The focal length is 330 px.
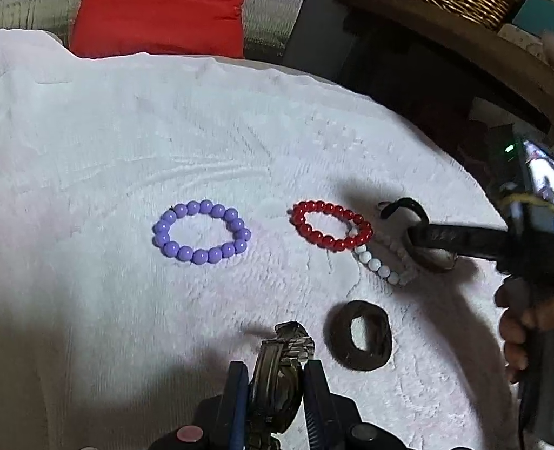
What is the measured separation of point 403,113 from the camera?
36.74 inches

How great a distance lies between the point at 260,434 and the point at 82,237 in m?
0.165

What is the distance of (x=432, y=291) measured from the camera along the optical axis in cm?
25.4

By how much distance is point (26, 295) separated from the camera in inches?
5.88

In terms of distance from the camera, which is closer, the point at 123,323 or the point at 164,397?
the point at 164,397

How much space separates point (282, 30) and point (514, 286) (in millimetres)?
979

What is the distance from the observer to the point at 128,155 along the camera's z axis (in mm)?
261

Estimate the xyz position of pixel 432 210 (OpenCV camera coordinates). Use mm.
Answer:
(178, -22, 354)

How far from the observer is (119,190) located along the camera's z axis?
0.744 ft

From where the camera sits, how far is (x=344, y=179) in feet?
1.087

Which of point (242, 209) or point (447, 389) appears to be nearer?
point (447, 389)

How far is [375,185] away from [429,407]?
234 mm

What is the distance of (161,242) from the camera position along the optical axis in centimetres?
20.1

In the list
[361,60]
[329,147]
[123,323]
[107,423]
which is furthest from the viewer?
[361,60]

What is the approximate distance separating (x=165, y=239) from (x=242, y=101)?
267 mm

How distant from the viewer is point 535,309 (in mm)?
161

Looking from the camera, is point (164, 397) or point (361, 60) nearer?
point (164, 397)

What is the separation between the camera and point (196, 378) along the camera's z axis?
149mm

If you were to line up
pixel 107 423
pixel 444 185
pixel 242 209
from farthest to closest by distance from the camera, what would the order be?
1. pixel 444 185
2. pixel 242 209
3. pixel 107 423

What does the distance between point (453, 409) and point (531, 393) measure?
0.058 meters

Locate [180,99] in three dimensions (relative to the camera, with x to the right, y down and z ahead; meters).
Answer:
(-0.114, -0.155, 0.370)

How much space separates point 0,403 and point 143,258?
12.2 cm

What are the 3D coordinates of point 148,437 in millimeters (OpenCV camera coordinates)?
(-59, 94, 120)
